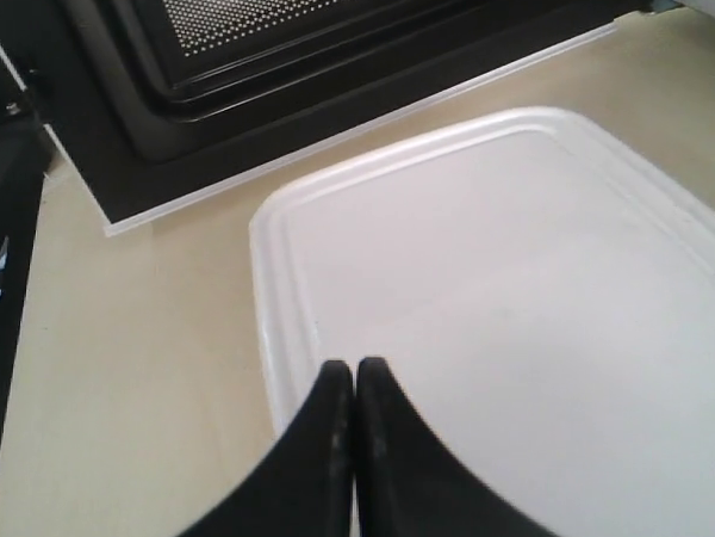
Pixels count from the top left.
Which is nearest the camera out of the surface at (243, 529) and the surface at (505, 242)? The surface at (243, 529).
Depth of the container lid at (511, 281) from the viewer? ~24.9 cm.
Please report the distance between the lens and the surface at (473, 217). ~28.0 cm.
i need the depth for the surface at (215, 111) ~30.2 cm.
